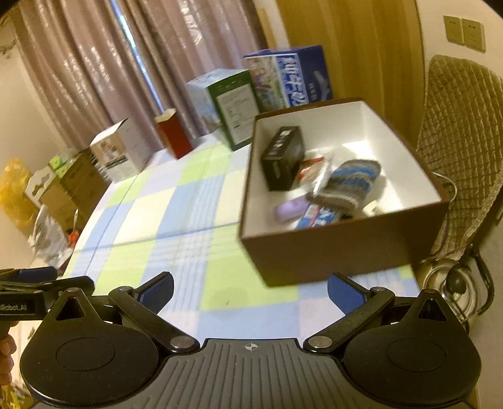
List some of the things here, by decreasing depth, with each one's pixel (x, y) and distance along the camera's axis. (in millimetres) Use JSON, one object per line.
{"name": "brown cardboard box", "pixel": [81, 187], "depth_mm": 1158}
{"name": "white cardboard box", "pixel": [120, 148], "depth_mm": 671}
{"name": "red box", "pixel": [172, 133], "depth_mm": 660}
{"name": "green white box", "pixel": [227, 99], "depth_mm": 539}
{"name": "blue cardboard box", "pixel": [296, 76], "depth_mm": 497}
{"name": "small black box", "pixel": [281, 161], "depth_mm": 402}
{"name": "purple bottle", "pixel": [295, 208], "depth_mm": 379}
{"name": "striped knit hat", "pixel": [347, 186], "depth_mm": 347}
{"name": "brown open box", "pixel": [415, 204], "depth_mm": 284}

